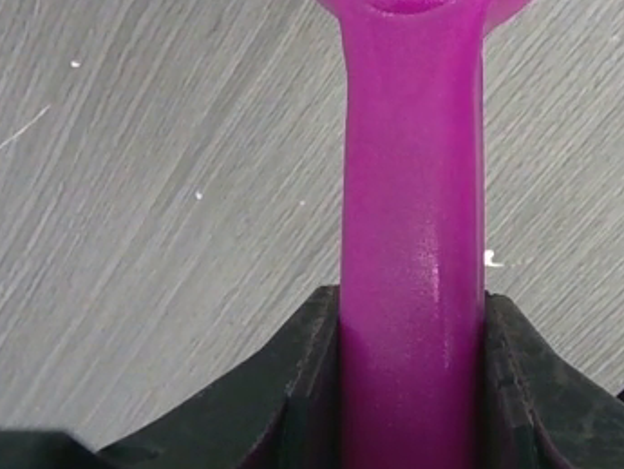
[request] Estimate the real-world distance between pixel [444, 207] and pixel [483, 435]. Tell me briefly.
[reply] Close to 34 mm.
[request] Now determine: pixel [444, 207] or pixel [308, 444], which is farther from the camera? Answer in a sentence.
[reply] I think pixel [444, 207].
[request] Is pixel [353, 153] or is pixel [301, 75] the farther one from the camera? Tell me briefly.
[reply] Pixel [301, 75].
[request] depth from camera for pixel [445, 410]
Answer in a sentence.
[reply] I'd estimate 110 mm.
[request] distance pixel [353, 153] and pixel [308, 444]
Tell me briefly.
[reply] About 50 mm.
[request] How far into the scene is pixel [454, 8], counting from the camera? Tell me briefly.
[reply] 122 mm, roughly.
